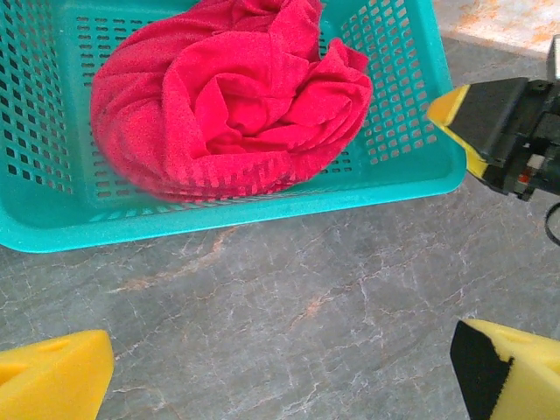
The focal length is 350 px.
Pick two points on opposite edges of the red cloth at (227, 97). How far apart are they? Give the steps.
Physical size: about 24.7 cm
Opposite edges: (91, 109), (371, 86)
Size in the image = sqrt((371 - 91)^2 + (109 - 86)^2) = 281 px
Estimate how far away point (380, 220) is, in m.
0.384
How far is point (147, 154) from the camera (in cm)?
25.7
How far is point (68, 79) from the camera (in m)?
0.296
